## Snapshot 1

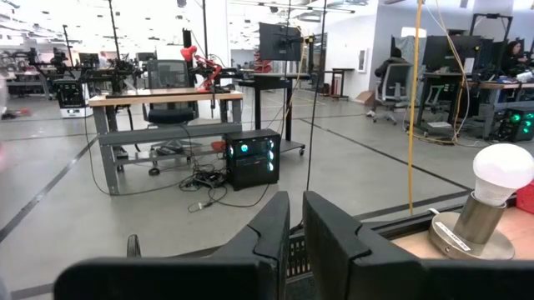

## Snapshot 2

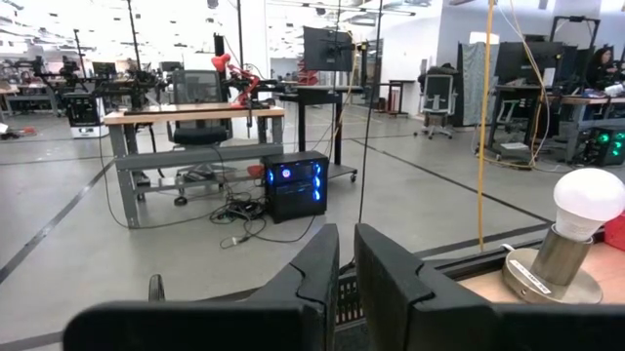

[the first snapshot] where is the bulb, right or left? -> right
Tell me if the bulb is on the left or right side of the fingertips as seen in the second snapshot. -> right
